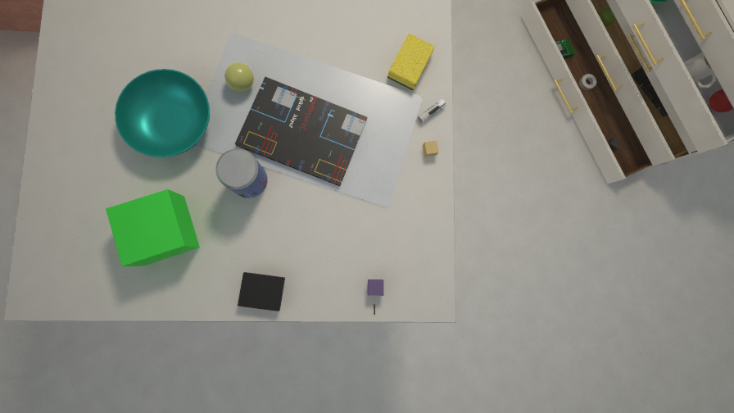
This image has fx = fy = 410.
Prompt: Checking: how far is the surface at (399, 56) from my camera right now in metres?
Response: Relative to the camera, the surface at (399, 56) sits at a depth of 0.864 meters.

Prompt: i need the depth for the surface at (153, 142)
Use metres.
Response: In this image, the depth of the surface at (153, 142) is roughly 0.824 meters.

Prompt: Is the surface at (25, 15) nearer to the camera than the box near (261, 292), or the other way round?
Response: In the comparison between the box near (261, 292) and the surface at (25, 15), the closer to the camera is the box near (261, 292).

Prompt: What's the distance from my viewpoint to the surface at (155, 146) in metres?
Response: The surface at (155, 146) is at a depth of 0.819 meters.

